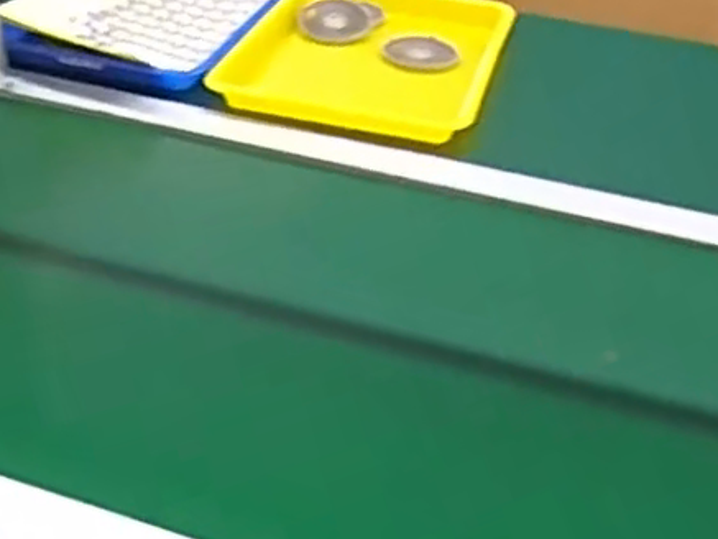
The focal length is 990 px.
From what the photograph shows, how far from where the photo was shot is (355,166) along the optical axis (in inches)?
33.41

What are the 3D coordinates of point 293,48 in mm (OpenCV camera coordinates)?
(-68, -230, 1022)

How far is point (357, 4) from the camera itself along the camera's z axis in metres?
1.060

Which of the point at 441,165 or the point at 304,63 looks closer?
the point at 441,165

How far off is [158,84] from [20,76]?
131mm

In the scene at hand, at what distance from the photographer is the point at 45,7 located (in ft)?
3.419

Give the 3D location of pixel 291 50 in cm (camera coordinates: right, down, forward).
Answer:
(-7.0, -22.7, 101.7)

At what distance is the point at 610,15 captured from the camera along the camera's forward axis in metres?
1.537

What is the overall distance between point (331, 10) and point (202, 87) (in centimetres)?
21.7

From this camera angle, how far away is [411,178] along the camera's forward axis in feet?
2.750

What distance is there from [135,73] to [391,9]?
0.314 metres

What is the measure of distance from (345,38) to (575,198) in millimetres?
345

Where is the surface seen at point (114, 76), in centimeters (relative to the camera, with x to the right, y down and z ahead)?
(-22.8, -18.0, 91.5)

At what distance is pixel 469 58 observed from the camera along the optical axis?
3.248 ft

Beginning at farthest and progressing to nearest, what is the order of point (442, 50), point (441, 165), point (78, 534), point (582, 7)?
point (582, 7)
point (442, 50)
point (441, 165)
point (78, 534)

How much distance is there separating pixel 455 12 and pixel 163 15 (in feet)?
1.042

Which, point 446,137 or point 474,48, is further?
point 474,48

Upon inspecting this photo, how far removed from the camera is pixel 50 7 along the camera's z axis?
1045 mm

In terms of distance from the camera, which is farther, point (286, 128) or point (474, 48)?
point (474, 48)

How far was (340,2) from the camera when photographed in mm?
1057

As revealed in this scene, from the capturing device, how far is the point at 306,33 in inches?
41.06

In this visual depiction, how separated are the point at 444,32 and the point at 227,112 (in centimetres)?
28.1

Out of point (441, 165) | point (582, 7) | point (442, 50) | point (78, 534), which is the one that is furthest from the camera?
point (582, 7)
